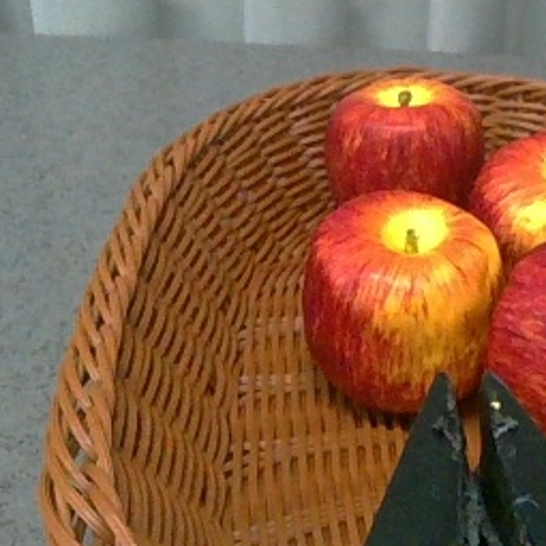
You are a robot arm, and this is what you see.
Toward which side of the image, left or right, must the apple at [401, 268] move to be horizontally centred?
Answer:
left
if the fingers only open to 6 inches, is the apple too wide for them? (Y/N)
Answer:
N
